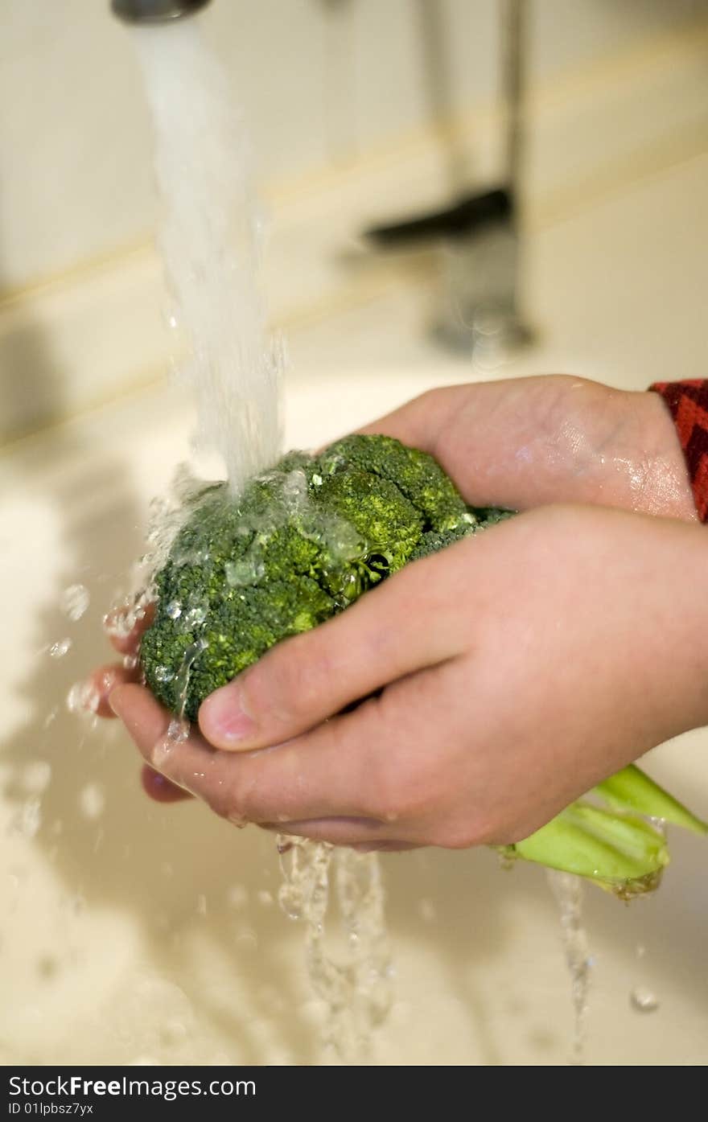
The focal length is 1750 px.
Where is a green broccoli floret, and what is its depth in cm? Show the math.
Location: (292, 558)
Endpoints: (141, 655), (437, 463)
Size in pixels = sqrt((437 - 141)**2 + (655 - 463)**2) = 353 px
Real size ~ 10.0 cm
Distance = focal length * real size / size in pixels = 1750 * 10.0 / 353 = 49.6 cm
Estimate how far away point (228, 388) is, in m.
0.540
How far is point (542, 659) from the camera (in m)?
0.468
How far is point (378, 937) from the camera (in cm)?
71.3
